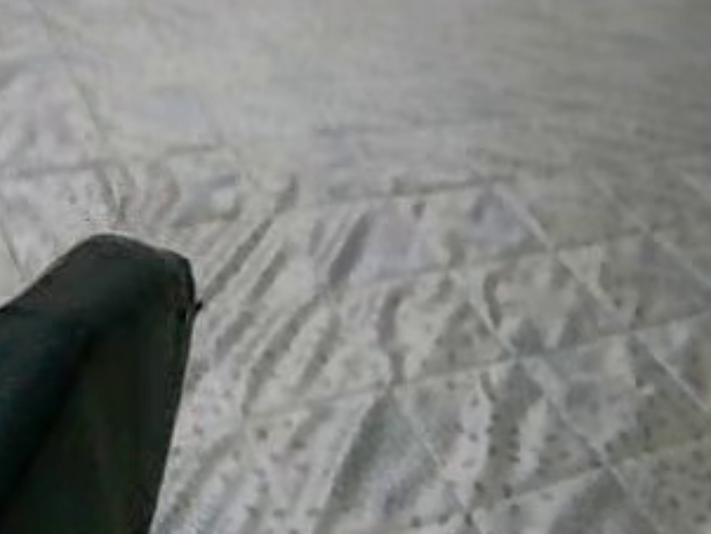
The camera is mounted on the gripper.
farther from viewpoint pixel x=347, y=78 vs pixel x=488, y=257 = Pixel x=347, y=78.
lens-to-pixel x=229, y=187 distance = 741 mm.
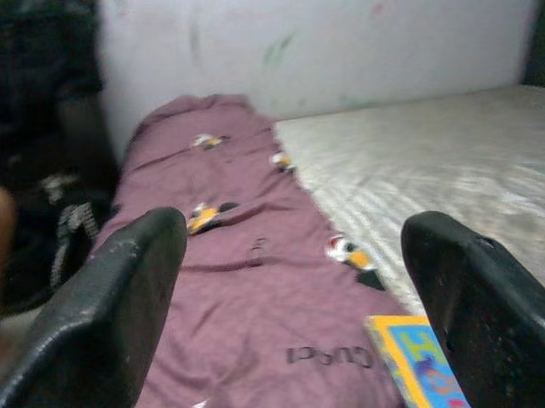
farther from viewpoint pixel x=111, y=14 vs pixel x=283, y=232 = Pixel x=111, y=14.
lens-to-pixel x=373, y=320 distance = 417 mm.
